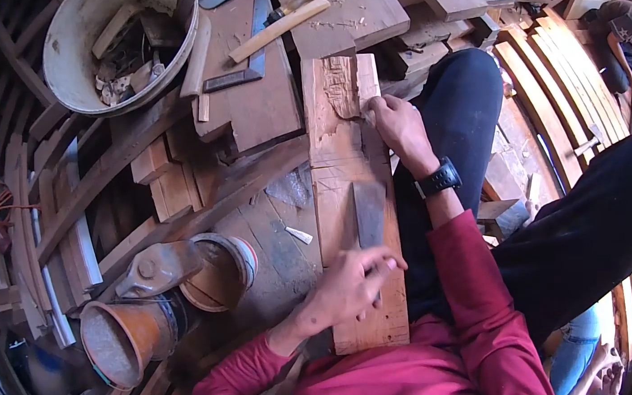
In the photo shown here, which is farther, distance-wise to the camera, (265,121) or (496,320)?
(265,121)

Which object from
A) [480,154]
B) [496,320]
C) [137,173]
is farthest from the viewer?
[137,173]

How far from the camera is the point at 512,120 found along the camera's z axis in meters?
1.00

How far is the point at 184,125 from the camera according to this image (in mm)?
557

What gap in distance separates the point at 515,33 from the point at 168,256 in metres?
1.64

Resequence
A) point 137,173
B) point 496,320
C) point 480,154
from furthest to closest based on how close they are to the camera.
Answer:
point 137,173 → point 480,154 → point 496,320

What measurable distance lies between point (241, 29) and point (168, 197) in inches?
16.63

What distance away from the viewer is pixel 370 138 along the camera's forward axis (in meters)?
0.40

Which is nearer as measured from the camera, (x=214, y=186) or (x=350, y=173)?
(x=350, y=173)

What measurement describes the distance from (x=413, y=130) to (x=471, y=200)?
0.463 feet

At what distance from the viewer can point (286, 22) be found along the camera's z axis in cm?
42.5

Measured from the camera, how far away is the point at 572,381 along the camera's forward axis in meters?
0.34

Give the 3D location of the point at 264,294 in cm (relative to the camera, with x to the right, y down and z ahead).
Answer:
(-22.1, 40.0, 109.4)

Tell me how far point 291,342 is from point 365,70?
40.7 cm

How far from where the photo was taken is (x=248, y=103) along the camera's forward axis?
1.426ft

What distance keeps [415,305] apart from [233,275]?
0.65 metres

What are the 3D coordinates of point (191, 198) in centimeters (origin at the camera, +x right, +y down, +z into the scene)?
(-30.1, -0.1, 61.8)

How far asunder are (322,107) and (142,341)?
824mm

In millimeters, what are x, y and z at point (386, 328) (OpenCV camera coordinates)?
(104, 199, 377)

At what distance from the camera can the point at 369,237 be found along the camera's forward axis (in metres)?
0.36

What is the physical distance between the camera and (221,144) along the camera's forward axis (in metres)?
0.61

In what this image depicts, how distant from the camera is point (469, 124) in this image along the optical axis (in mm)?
349
